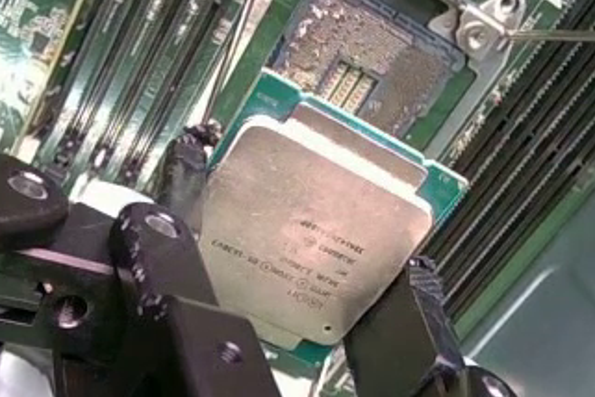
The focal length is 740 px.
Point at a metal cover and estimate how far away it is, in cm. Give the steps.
Pixel: (310, 227)
Edges: (207, 181), (387, 286)
Apparent size = √((387 − 207)² + (286 − 181)²) = 208 px
Actual size ≈ 4.2 cm
Distance = focal length × actual size ÷ apparent size = 740 × 4.2 ÷ 208 = 14.9 cm
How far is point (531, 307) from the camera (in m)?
0.25
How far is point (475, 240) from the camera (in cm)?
24.9
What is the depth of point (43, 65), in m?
0.23
